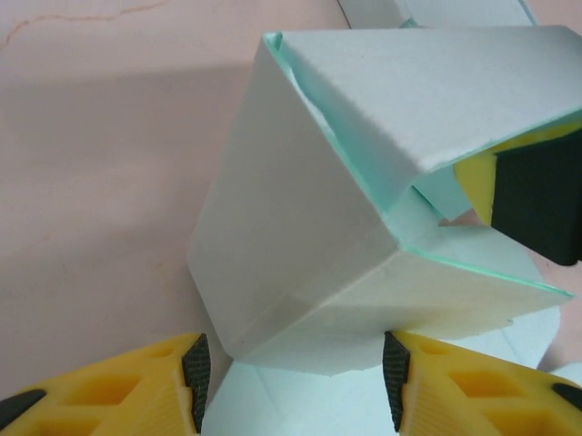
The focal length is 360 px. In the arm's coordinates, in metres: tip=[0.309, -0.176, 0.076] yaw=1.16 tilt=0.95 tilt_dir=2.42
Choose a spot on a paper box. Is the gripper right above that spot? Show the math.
Paper box: at (320, 252)
Going straight down, the gripper lands at: (288, 352)
Error right in the picture ~ -0.008 m, after correcting for the viewing angle (in raw pixels, the point is right of the landing spot)
Error up in the picture ~ 0.016 m
Picture right, in the arm's axes = (cos(yaw), sin(yaw)) = (cos(1.16), sin(1.16)) = (0.399, 0.917)
Picture up, in the arm's axes = (-sin(yaw), cos(yaw)) = (-0.917, 0.399)
Move = error right * picture right + error up * picture up = -0.008 * (0.399, 0.917) + 0.016 * (-0.917, 0.399) = (-0.018, -0.001) m
Goal = tip + move = (0.309, -0.176) + (-0.018, -0.001) = (0.291, -0.177) m
Length of the move = sqrt((-0.018)**2 + (-0.001)**2) = 0.018 m
Lined up (within 0.02 m)? 0.018 < 0.02, so yes
